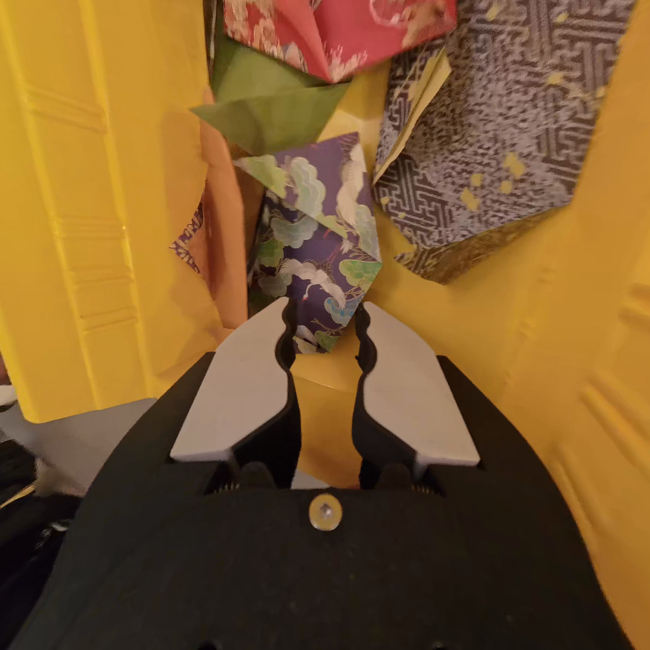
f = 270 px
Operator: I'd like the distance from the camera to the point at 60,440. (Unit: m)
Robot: Around 0.434 m.
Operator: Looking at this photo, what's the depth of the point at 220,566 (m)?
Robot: Around 0.043 m.
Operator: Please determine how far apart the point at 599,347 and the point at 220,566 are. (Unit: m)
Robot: Around 0.094 m.
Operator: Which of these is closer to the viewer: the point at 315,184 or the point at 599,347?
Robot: The point at 599,347.
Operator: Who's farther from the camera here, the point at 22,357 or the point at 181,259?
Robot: The point at 181,259.
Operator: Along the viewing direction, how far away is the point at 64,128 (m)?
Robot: Around 0.111 m.
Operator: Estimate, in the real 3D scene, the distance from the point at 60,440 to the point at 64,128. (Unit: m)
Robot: Around 0.522 m.
